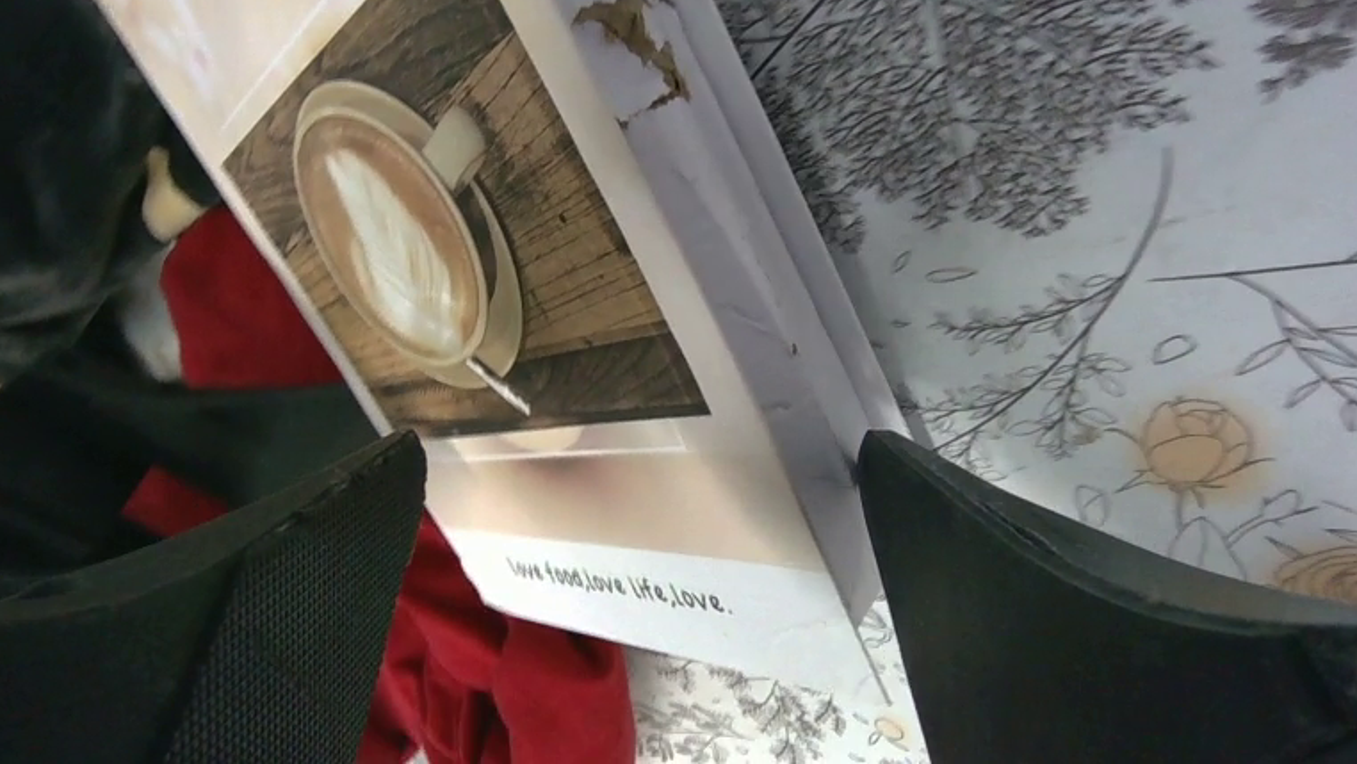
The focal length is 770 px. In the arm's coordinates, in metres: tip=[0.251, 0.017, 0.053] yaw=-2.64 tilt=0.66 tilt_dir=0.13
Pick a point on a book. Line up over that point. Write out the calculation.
Book: pixel (449, 114)
Going straight down, the gripper lands at: (654, 430)
Error right in the image: about -0.047 m
Error up in the image: about 0.053 m
Image right, in the arm's axes = (cos(yaw), sin(yaw)) = (cos(-2.64), sin(-2.64)) = (-0.877, -0.481)
Image up, in the arm's axes = (-sin(yaw), cos(yaw)) = (0.481, -0.877)
Move = error right * image right + error up * image up = -0.047 * (-0.877, -0.481) + 0.053 * (0.481, -0.877) = (0.067, -0.024) m
Target = tip + move = (0.251, 0.017) + (0.067, -0.024) = (0.318, -0.007) m
Distance to move = sqrt(0.067^2 + (-0.024)^2) = 0.071 m
Already lined up (within 0.02 m)? 0.071 >= 0.02, so no
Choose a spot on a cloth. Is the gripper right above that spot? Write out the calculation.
Cloth: pixel (501, 691)
Going straight down, the gripper lands at: (654, 430)
Error right in the image: about -0.053 m
Error up in the image: about -0.134 m
Image right, in the arm's axes = (cos(yaw), sin(yaw)) = (cos(-2.64), sin(-2.64)) = (-0.877, -0.481)
Image up, in the arm's axes = (-sin(yaw), cos(yaw)) = (0.481, -0.877)
Move = error right * image right + error up * image up = -0.053 * (-0.877, -0.481) + (-0.134) * (0.481, -0.877) = (-0.018, 0.143) m
Target = tip + move = (0.251, 0.017) + (-0.018, 0.143) = (0.233, 0.160) m
Distance to move = sqrt((-0.018)^2 + 0.143^2) = 0.144 m
Lined up (within 0.02 m)? 0.144 >= 0.02, so no
